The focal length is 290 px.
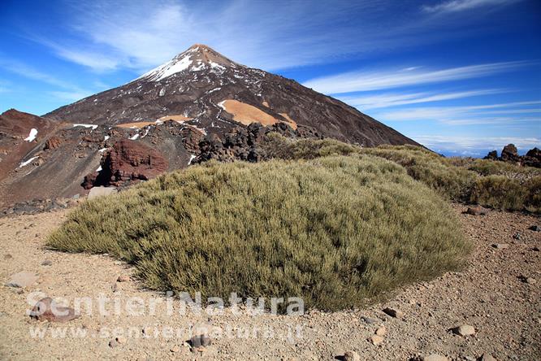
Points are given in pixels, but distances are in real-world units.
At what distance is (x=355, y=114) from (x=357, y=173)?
61.0 meters

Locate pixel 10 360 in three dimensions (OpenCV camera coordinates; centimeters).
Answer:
(-222, 153, 245)

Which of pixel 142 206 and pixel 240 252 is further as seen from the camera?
pixel 142 206

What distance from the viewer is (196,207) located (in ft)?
15.8

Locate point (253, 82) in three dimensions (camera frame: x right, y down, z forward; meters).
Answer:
(-3.87, -21.69, 63.75)

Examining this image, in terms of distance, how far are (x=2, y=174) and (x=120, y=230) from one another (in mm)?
18768

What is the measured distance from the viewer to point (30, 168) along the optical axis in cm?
1731

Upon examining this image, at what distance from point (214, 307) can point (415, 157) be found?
10.9 metres

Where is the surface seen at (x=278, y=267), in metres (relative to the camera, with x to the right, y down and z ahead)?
(0.10, 1.12, 3.72)

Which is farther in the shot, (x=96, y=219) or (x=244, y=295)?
(x=96, y=219)

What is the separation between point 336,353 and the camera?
105 inches

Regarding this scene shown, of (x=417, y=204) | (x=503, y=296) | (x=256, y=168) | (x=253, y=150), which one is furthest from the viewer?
(x=253, y=150)

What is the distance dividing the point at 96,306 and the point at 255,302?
5.82ft

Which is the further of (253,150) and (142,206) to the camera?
(253,150)

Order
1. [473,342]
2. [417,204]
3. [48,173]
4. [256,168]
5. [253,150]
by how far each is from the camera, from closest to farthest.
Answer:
[473,342], [417,204], [256,168], [253,150], [48,173]

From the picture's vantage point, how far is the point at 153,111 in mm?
41438

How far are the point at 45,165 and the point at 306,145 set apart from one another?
15544 millimetres

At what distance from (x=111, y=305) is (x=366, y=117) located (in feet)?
225

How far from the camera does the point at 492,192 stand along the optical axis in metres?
7.87

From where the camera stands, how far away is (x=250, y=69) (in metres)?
74.6

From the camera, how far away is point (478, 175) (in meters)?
9.33

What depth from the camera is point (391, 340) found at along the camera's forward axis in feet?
9.39

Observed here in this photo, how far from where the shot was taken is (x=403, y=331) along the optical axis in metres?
3.00
